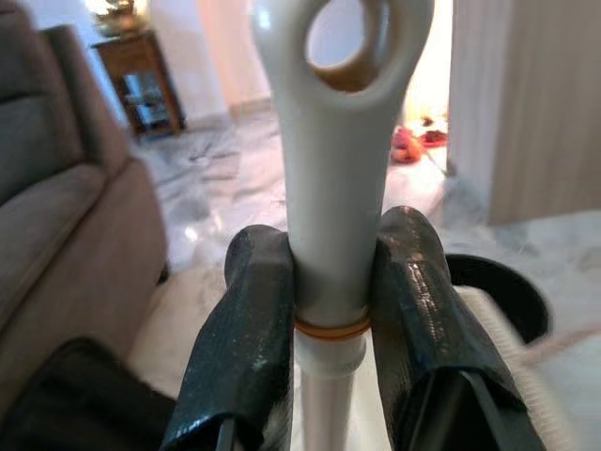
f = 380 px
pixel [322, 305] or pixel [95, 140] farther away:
pixel [95, 140]
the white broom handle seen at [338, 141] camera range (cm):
6.4
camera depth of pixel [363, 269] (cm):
8.4
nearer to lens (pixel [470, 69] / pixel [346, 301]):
pixel [346, 301]
